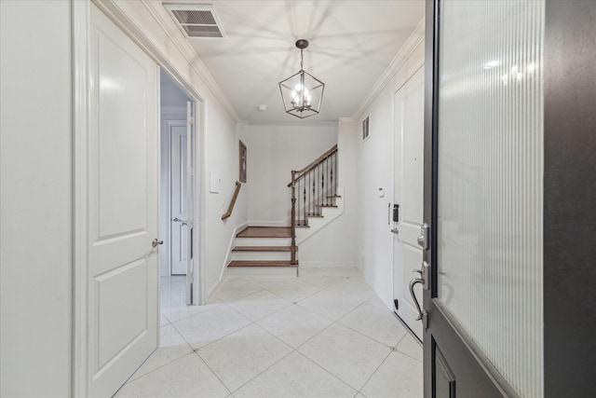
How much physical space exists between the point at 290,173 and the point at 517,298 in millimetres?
4447

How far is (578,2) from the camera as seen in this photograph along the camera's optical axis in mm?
298

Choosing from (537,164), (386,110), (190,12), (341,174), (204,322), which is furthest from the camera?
(341,174)

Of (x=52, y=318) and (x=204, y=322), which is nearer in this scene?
(x=52, y=318)

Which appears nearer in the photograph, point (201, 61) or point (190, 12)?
point (190, 12)

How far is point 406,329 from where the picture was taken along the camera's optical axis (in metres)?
2.14

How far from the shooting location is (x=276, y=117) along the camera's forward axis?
4.22 m

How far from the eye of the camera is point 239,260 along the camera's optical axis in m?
3.64

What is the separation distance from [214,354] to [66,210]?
1403 mm

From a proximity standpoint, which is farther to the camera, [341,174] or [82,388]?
[341,174]

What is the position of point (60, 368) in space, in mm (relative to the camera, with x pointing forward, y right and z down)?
(1063, -1062, 759)

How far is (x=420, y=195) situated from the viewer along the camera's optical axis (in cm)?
198

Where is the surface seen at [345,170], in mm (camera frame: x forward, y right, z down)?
(4016, 811, -488)

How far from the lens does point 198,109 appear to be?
253cm

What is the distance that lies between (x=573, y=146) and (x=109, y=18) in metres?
2.03

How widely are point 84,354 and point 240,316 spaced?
1354 millimetres

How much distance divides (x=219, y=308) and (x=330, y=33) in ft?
9.24

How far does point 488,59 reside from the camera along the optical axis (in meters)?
0.54

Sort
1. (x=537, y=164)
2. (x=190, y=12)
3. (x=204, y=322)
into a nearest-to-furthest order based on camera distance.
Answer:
1. (x=537, y=164)
2. (x=190, y=12)
3. (x=204, y=322)

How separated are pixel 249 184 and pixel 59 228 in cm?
376

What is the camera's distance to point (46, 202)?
3.29ft

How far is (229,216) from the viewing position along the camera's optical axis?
11.6ft

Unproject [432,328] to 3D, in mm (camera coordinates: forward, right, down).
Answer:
(811, 459, 442)
